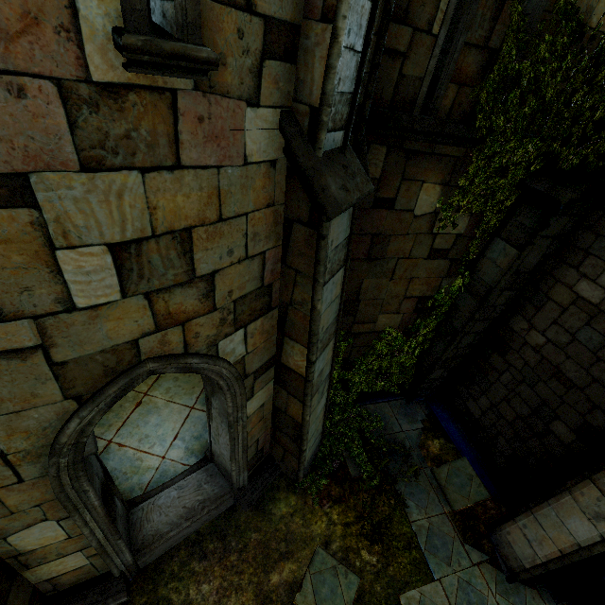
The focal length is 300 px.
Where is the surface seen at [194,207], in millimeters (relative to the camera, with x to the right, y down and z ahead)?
(-817, -717, 2283)

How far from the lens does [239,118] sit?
2244mm

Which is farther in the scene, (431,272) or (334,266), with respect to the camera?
(431,272)

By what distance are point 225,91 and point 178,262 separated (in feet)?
4.14

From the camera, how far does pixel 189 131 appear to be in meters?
2.01

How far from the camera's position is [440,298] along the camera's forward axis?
632 centimetres

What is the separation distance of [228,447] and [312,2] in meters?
5.16

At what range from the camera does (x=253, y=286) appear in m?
3.26

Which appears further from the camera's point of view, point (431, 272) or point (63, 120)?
point (431, 272)

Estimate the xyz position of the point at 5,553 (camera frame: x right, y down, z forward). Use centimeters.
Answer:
(-314, 265, 320)

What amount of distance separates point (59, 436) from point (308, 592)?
4.35m

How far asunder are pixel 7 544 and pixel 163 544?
2.23 m

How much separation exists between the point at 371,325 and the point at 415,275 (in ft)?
4.40

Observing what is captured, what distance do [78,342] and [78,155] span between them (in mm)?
1321

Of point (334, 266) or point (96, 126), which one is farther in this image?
point (334, 266)

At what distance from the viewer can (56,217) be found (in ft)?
5.86

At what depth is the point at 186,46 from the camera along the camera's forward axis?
5.41 ft

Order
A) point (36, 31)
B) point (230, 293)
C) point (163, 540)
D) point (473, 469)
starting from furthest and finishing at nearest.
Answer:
point (473, 469) > point (163, 540) > point (230, 293) > point (36, 31)

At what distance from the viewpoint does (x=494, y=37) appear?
3.88 meters

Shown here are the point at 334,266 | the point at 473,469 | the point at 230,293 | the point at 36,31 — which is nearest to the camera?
the point at 36,31

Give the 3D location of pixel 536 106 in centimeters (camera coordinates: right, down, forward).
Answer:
(333, -279, 430)

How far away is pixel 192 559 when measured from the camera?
4.96m

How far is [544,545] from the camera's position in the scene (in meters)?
4.61
